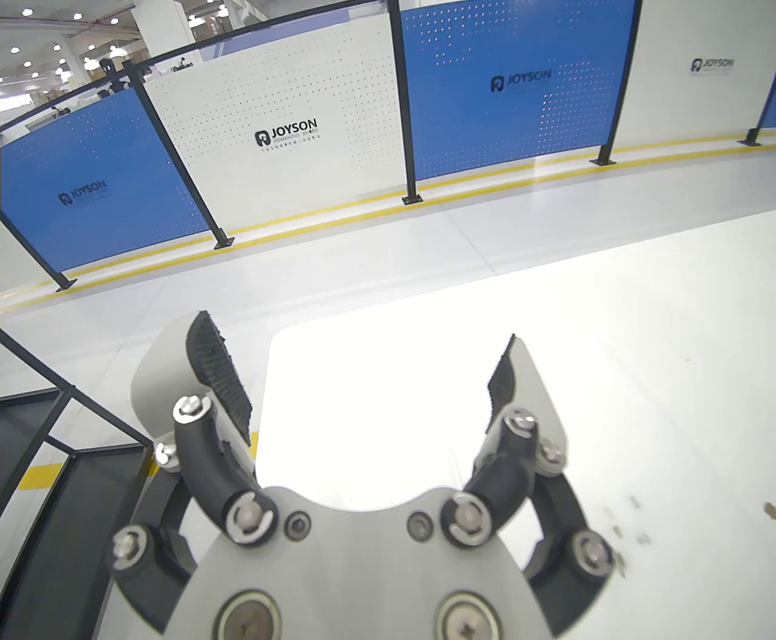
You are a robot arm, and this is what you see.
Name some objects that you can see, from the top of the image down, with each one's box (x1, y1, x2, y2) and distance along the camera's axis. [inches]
- blue partition panel: [402, 0, 634, 179]; 65.6 in
- white partition panel: [147, 13, 405, 230]; 67.1 in
- blue partition panel: [0, 90, 208, 271]; 67.4 in

